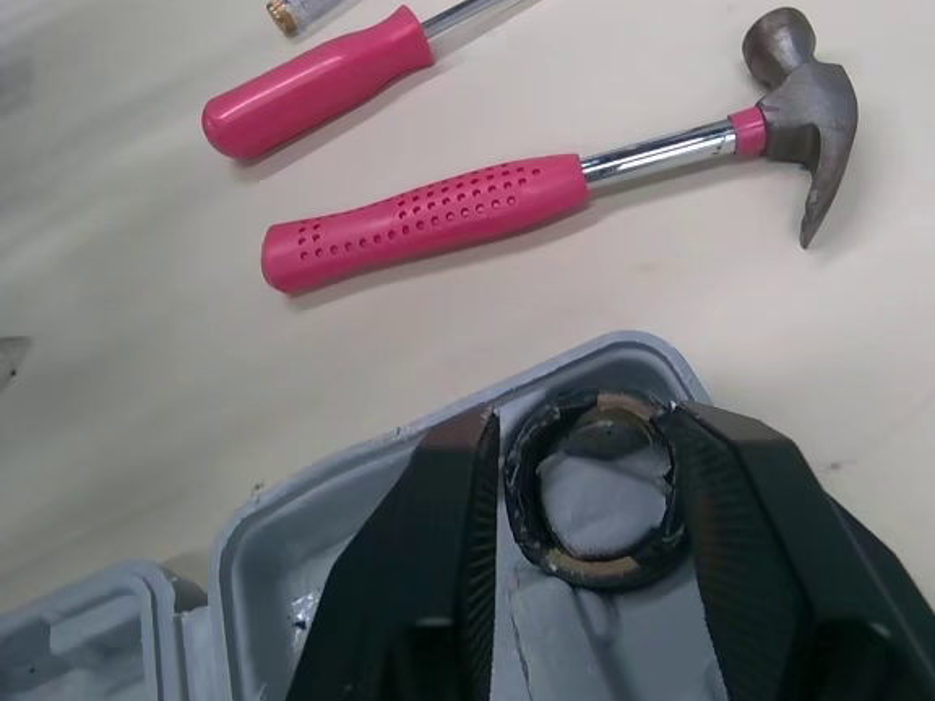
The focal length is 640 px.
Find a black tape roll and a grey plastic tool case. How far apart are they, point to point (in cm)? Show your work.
Black tape roll: pixel (633, 568), depth ≈ 13.5 cm
Grey plastic tool case: pixel (120, 662), depth ≈ 16.1 cm
Gap across the image ≈ 13.1 cm
Depth gap = 16.1 - 13.5 = 2.6 cm
Total distance = sqrt(gap across the image^2 + depth gap^2) = sqrt(13.1^2 + 2.6^2) = 13.4 cm
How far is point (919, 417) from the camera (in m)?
0.152
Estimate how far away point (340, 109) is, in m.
0.245
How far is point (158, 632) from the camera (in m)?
0.149
